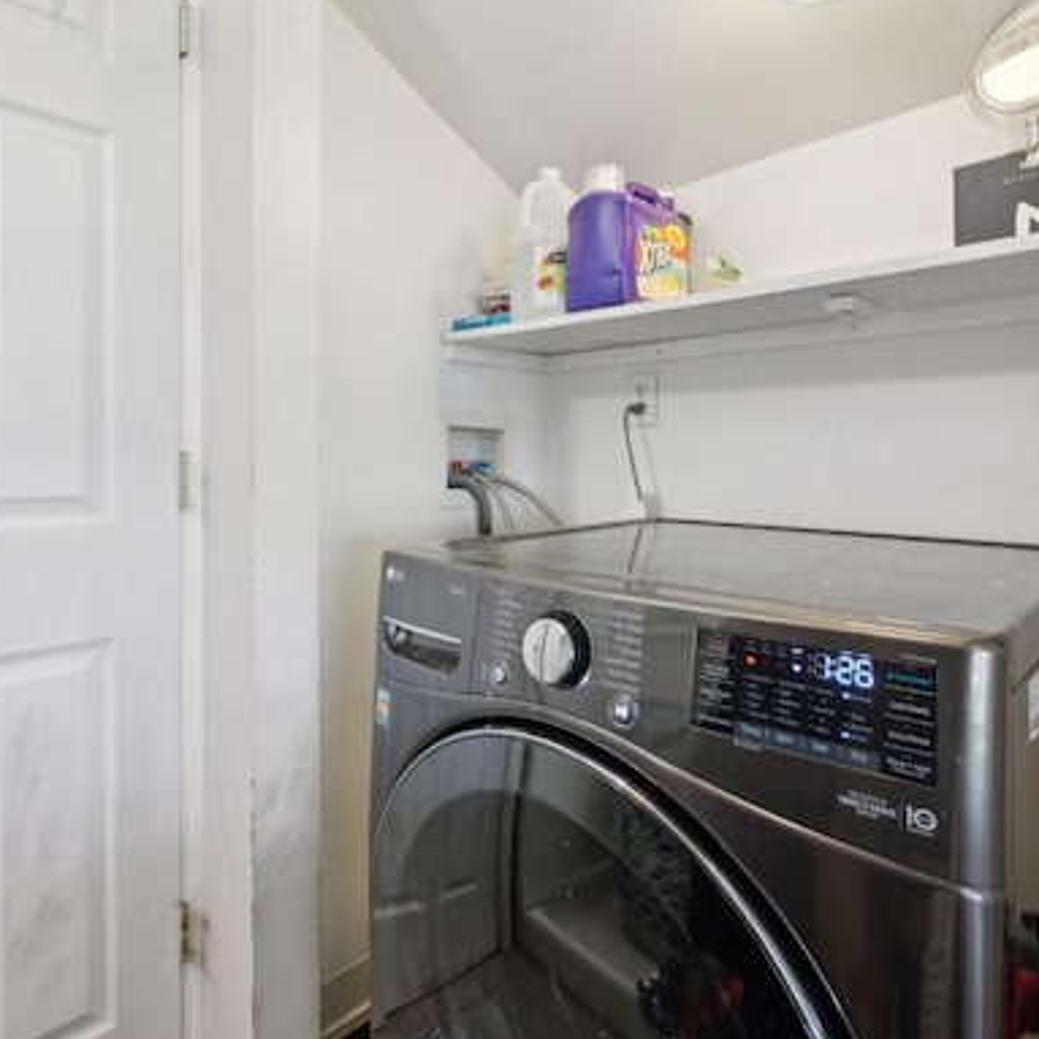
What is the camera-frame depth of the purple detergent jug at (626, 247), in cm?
130.1
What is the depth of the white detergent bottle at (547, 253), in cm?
144.8
